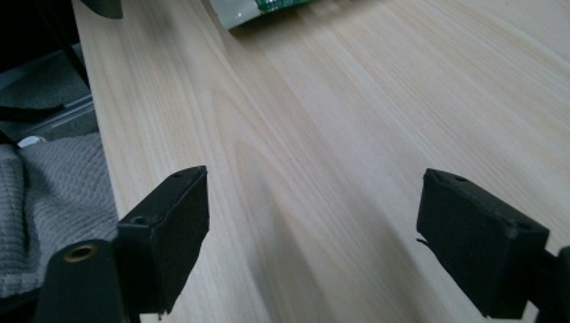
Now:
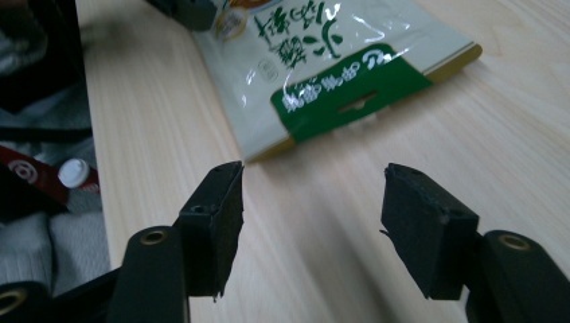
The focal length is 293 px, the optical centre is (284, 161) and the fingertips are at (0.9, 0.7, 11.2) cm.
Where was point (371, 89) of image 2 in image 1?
out of view
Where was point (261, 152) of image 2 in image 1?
[240, 24]
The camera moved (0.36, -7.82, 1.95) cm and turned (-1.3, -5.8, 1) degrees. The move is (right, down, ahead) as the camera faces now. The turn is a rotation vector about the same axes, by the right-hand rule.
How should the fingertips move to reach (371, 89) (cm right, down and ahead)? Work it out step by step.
Match in image 1: out of view, so can't triangulate
Depth by eye ≈ 15.2 cm
Right of the camera = (x - centre x) · depth / focal length = (371 - 284) · 15.2 / 293 = 4.5 cm
Down from the camera = (y - centre y) · depth / focal length = (89 - 161) · 15.2 / 293 = -3.7 cm
Offset = (right, down, depth) - fingertips = (4.5, -3.7, 15.2) - (0.9, 0.7, 11.2) = (3.6, -4.4, 4.0) cm
Between the fingers? no
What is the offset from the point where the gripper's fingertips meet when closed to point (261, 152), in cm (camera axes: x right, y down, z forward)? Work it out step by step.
Match in image 1: (240, 24)
Lens distortion: small
Corrected for the turn = (240, 24) rotated by (1.3, 5.8, -1) degrees = (267, 18)
Disparity in y = 18 - 152 = -134 px
Pixels from centre = 18 - 161 = -143 px
Depth = (focal length · move down - pixels from centre · move ahead) / disparity = (293 · (-7.82) - (-143) · 1.95) / (-134) = (-2291.26 - (-278.85)) / (-134) = -2012.41 / (-134) = 15.0 cm
Right of the camera = (x - centre x) · depth / focal length = (261 - 284) · 15.0 / 293 = -1.2 cm
Down from the camera = (y - centre y) · depth / focal length = (152 - 161) · 15.0 / 293 = -0.5 cm
Offset = (right, down, depth) - fingertips = (-1.2, -0.5, 15.0) - (0.9, 0.7, 11.2) = (-2.1, -1.2, 3.8) cm
Between the fingers? no
